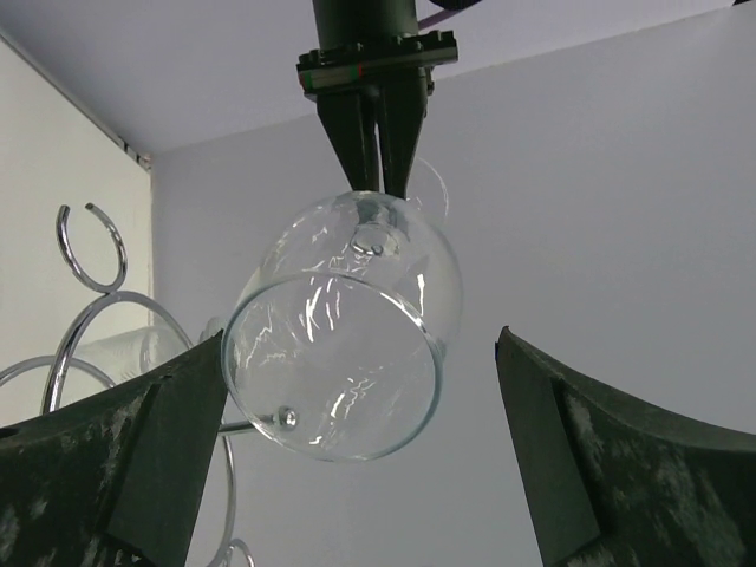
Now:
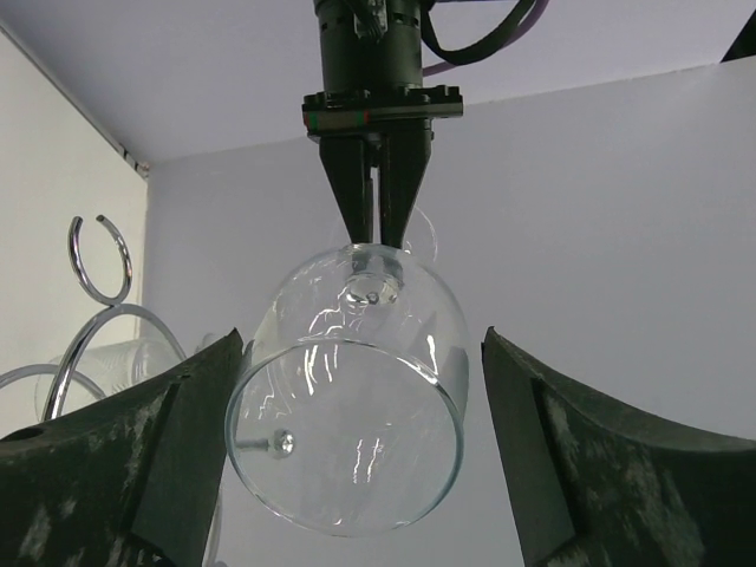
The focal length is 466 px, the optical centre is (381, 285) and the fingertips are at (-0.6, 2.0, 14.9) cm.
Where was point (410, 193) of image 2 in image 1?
[409, 143]
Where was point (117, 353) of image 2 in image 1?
[124, 343]
